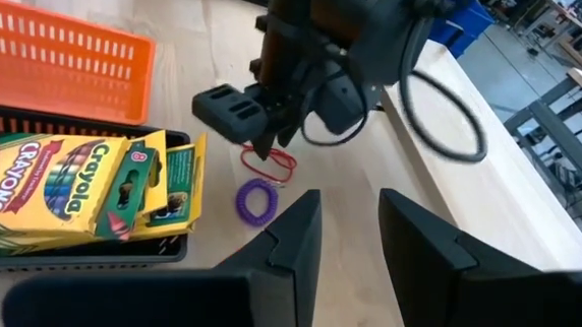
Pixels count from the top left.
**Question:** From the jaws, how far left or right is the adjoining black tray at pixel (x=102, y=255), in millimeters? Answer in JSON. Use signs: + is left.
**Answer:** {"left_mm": 155}

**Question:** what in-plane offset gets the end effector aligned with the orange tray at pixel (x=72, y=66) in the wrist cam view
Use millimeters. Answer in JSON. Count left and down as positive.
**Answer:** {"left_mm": 252, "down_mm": -16}

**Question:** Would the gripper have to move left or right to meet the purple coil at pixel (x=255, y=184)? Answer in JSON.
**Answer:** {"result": "left"}

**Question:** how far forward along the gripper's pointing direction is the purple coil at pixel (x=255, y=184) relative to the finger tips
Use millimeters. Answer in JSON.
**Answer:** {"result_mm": 218}

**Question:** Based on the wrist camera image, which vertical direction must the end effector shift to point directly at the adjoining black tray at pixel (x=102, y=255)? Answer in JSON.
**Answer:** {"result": "down"}

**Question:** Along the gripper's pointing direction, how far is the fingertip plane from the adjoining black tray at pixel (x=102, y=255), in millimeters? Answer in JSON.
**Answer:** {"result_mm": 82}

